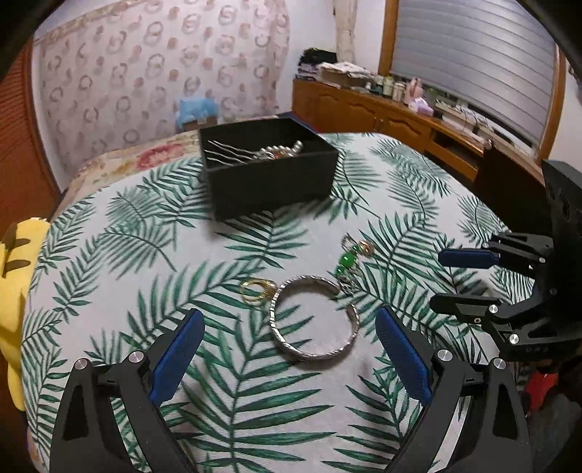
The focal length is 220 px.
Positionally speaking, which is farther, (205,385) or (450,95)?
(450,95)

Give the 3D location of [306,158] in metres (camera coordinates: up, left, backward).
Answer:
(0.080, -0.014, -0.191)

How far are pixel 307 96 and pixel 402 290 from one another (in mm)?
2159

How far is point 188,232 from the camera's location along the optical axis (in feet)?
0.638

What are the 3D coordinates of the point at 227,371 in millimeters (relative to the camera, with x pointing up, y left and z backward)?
(-76, 39, -119)

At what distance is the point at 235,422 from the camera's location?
0.319ft

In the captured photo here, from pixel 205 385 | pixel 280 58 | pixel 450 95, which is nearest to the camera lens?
pixel 205 385

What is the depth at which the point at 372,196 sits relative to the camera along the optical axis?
0.253 metres

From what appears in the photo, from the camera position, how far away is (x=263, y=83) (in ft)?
5.497

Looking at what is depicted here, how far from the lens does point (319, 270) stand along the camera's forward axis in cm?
17.5

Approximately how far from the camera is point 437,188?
29.3 centimetres

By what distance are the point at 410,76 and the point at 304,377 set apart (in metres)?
2.086

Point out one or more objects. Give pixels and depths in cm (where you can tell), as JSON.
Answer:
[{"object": "wooden sideboard", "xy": [393, 112], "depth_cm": 113.9}, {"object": "gold ring", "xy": [256, 290]}, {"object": "leaf-print cloth", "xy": [254, 411], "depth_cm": 10.3}, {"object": "yellow plush", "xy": [16, 291]}, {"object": "silver bangle", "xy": [315, 320]}, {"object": "black box", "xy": [271, 170], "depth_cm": 18.6}]

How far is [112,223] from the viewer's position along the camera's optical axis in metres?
0.197

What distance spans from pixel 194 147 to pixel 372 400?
47.22 inches

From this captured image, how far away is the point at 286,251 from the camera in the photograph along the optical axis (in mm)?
186

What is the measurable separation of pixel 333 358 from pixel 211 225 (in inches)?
6.13

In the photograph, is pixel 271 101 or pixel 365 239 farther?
pixel 271 101
